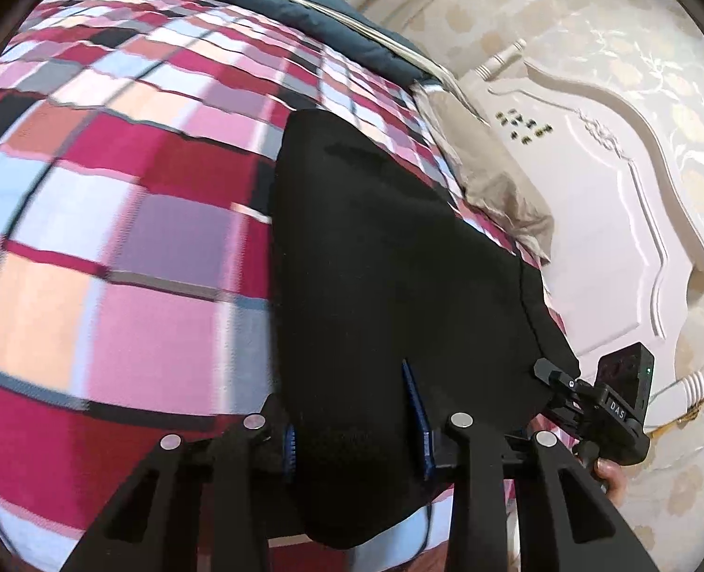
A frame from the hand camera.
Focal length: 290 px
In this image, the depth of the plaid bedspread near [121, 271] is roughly 10.5 cm.
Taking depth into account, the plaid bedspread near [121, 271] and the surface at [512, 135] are 117.6 cm apart.
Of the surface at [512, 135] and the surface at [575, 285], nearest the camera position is the surface at [575, 285].
